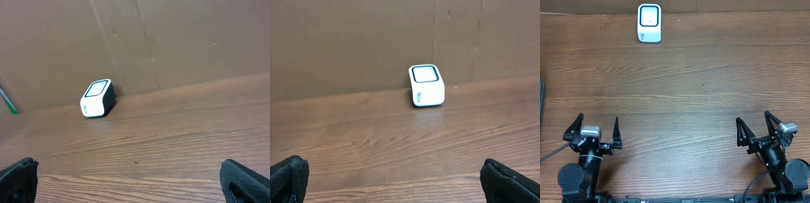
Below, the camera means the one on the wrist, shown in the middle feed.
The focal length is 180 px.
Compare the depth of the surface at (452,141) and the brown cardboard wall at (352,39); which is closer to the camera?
The surface at (452,141).
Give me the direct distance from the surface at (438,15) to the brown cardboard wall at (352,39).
10.9 in.
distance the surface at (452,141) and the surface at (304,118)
16.4 in.
